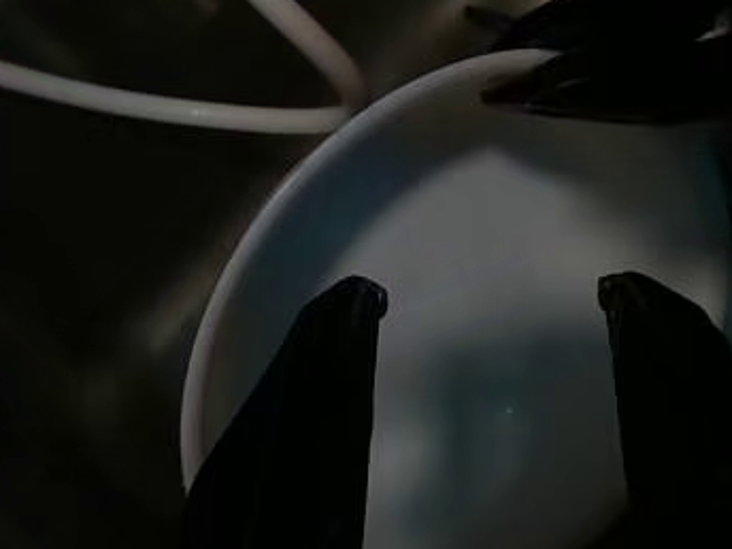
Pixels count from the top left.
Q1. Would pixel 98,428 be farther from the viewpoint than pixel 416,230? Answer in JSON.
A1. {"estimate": true}

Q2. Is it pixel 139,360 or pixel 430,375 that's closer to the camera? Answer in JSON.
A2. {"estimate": "pixel 430,375"}

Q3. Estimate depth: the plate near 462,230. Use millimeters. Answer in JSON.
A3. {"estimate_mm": 194}

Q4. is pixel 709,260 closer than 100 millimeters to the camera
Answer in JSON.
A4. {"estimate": false}

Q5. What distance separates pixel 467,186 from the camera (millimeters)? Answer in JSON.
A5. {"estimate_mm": 192}

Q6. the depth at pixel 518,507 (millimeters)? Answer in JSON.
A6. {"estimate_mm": 203}

